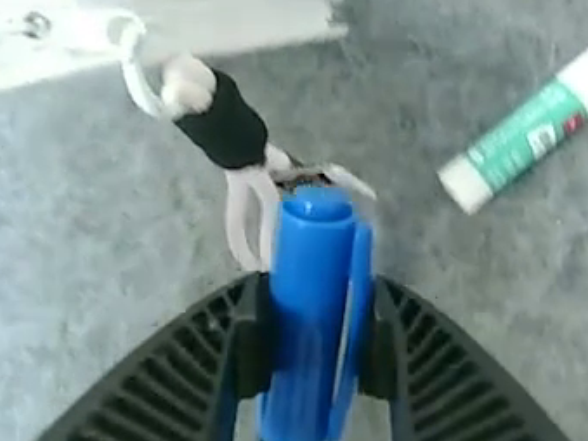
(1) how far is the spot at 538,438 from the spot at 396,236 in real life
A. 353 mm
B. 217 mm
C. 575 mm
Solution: B
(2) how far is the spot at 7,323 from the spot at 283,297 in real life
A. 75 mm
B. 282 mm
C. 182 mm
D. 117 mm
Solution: B
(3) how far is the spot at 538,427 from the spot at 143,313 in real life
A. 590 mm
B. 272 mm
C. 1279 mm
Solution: B
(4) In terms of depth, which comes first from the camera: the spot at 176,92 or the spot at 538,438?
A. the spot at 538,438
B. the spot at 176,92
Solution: A
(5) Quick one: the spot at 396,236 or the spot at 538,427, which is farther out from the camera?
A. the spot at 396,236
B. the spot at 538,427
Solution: A
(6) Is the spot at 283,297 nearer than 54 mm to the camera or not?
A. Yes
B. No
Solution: B
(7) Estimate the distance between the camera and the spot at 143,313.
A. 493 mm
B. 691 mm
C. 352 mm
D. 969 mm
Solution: C
